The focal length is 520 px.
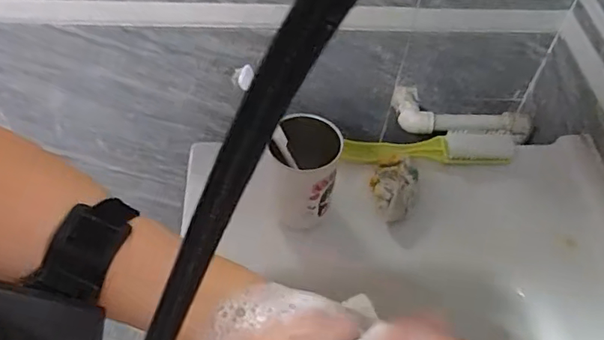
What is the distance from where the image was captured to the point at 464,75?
0.812 metres

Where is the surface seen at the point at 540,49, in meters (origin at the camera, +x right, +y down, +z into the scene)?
(0.356, -0.180, 0.781)

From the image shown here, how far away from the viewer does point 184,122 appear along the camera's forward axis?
0.848 metres

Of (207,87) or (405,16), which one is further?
(207,87)

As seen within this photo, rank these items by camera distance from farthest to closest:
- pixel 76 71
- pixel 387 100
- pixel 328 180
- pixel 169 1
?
pixel 387 100, pixel 76 71, pixel 169 1, pixel 328 180

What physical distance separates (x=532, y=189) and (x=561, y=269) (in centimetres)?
10.8

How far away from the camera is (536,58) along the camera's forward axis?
2.610ft

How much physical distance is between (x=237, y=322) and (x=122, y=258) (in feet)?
0.256

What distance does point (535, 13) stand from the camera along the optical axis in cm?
72.4

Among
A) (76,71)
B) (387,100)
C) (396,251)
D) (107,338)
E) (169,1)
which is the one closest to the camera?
(396,251)

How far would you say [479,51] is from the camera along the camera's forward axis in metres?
0.777

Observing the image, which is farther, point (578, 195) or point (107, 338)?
point (107, 338)

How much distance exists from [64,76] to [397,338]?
2.125 ft

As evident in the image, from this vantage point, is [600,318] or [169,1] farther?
[169,1]

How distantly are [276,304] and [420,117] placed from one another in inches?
20.54

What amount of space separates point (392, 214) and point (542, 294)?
182 millimetres

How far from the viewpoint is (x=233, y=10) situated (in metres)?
0.691

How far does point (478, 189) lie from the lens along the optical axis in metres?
0.639

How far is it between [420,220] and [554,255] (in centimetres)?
15.3

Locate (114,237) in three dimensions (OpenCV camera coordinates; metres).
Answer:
(-0.112, 0.040, 0.311)

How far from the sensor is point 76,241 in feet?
0.990

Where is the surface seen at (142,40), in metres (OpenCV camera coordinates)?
(-0.220, -0.178, 0.721)

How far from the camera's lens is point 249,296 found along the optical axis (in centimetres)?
31.9
